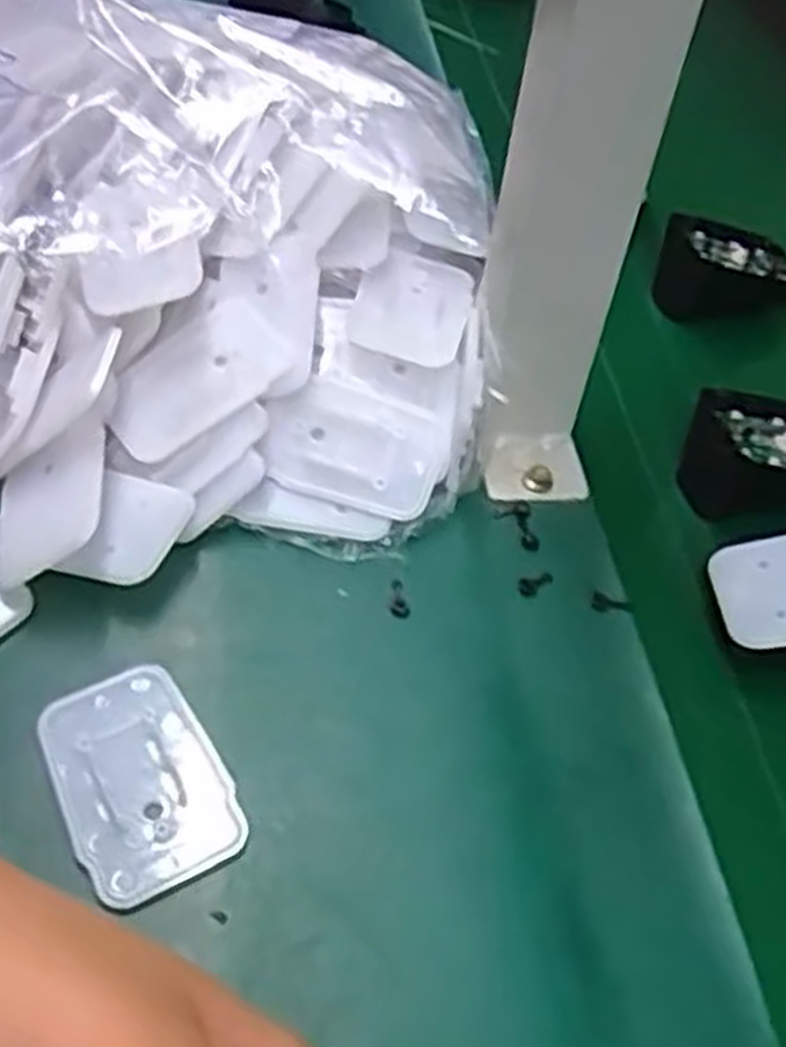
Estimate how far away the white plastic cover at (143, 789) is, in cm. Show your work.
Opposite edges: (87, 686), (188, 885)
True size: about 6.5 cm
Size in the image = sqrt((188 - 87)^2 + (885 - 686)^2) = 223 px
Focal length: about 1040 px
Distance from the camera = focal length * true size / size in the image = 1040 * 6.5 / 223 = 30.3 cm
